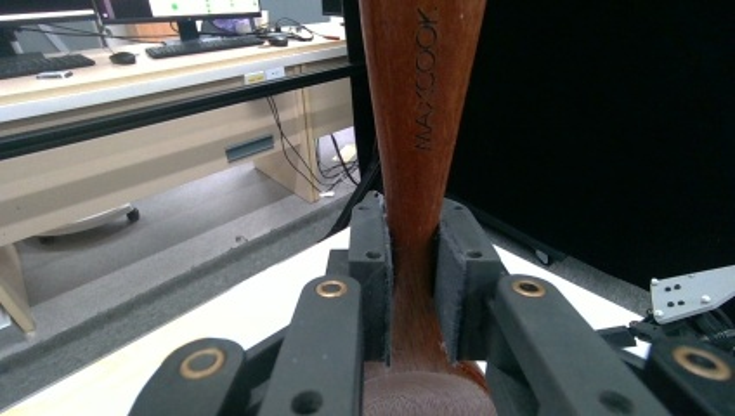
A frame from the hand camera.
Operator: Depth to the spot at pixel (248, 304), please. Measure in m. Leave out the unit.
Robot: 0.526
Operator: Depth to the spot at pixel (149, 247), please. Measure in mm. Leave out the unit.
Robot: 1598
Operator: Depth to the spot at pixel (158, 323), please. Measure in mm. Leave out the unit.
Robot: 1263
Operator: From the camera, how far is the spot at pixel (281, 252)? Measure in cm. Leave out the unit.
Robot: 156.4
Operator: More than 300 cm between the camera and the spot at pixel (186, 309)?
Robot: no
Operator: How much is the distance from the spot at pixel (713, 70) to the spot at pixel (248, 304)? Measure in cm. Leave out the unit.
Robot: 86.0
